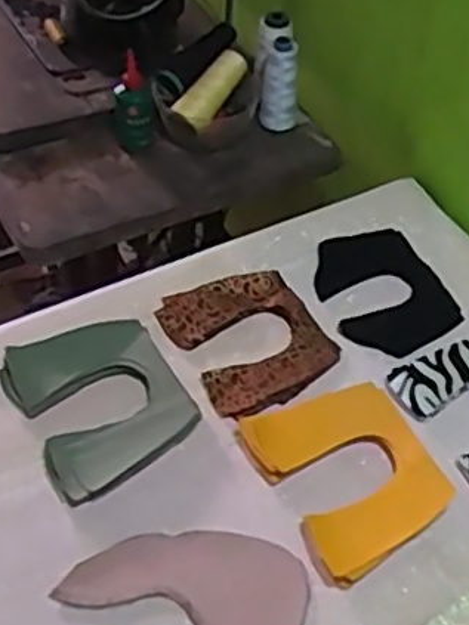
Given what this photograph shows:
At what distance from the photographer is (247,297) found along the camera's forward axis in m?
0.845

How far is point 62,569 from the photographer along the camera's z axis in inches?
26.23

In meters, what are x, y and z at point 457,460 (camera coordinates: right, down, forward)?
(0.189, 0.126, 0.721)

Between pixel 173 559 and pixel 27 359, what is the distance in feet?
0.739

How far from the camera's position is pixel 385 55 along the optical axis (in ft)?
3.310

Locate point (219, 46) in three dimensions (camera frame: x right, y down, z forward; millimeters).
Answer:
(-18, -328, 1062)

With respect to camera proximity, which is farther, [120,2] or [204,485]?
[120,2]

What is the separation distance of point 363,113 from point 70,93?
1.197 ft

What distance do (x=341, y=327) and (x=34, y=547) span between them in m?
0.344

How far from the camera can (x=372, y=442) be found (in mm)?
734

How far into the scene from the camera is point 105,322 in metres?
0.805

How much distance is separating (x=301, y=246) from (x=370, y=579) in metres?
0.360

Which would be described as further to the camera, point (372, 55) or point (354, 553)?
point (372, 55)

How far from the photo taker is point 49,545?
2.240ft

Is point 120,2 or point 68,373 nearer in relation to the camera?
point 68,373

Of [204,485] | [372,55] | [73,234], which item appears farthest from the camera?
[372,55]

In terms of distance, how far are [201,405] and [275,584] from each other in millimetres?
184

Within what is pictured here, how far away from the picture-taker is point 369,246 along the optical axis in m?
0.894

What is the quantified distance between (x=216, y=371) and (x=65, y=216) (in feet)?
0.903

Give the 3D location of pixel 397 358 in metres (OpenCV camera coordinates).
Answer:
(0.155, 0.044, 0.812)

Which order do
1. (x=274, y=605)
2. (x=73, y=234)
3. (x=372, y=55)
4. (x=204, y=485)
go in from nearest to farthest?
(x=274, y=605)
(x=204, y=485)
(x=73, y=234)
(x=372, y=55)

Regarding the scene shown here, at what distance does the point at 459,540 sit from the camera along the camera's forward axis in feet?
2.245

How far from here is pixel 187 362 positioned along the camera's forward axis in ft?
2.642
